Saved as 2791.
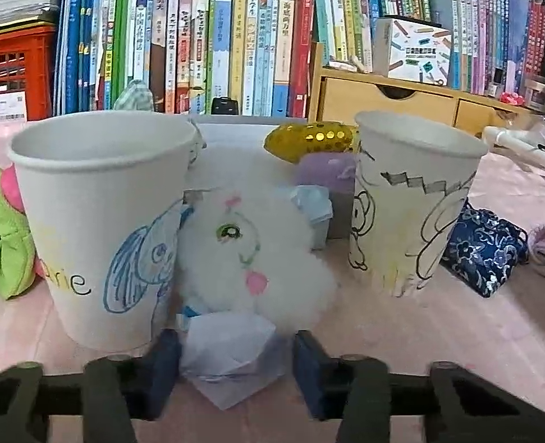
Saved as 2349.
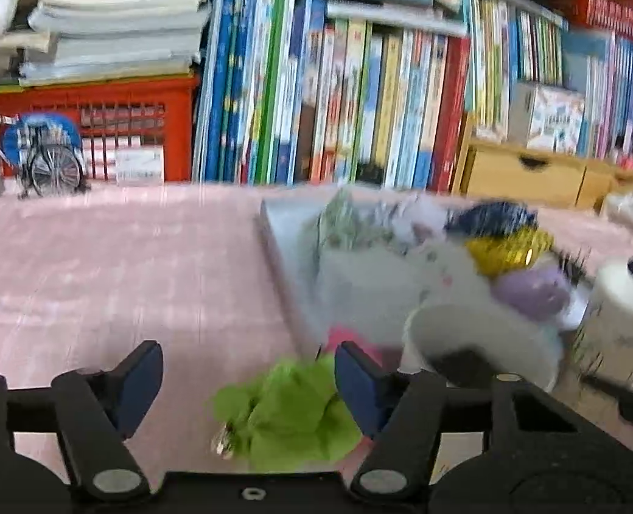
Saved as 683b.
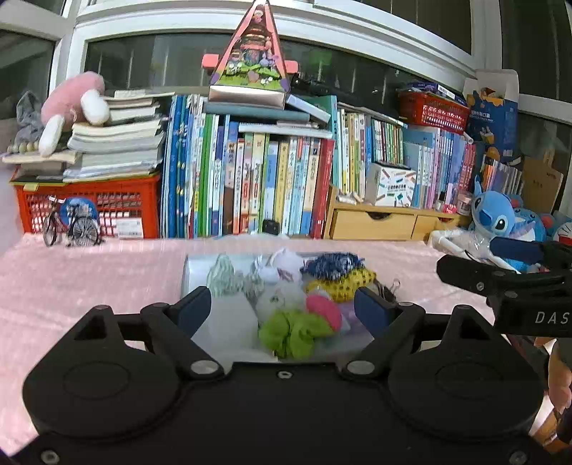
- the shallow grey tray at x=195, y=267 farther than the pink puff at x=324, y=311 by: 15.6 cm
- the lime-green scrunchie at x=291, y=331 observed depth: 25.9 cm
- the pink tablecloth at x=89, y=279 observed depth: 35.1 cm
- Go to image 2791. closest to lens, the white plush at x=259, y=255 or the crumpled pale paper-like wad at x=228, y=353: the crumpled pale paper-like wad
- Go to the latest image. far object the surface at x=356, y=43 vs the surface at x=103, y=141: the surface at x=356, y=43
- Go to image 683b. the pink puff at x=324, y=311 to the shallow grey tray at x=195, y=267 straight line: 24.4 cm
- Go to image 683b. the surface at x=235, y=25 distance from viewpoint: 54.7 cm
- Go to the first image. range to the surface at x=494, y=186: 45.2 cm
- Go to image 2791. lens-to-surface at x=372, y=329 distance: 20.0 cm
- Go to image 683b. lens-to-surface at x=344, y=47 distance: 62.1 cm
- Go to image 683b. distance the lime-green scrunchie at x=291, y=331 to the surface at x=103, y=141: 45.5 cm
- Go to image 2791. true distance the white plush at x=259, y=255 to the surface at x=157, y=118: 7.5 cm
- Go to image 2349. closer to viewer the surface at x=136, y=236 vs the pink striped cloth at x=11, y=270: the pink striped cloth at x=11, y=270
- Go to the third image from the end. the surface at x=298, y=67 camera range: 58.9 cm
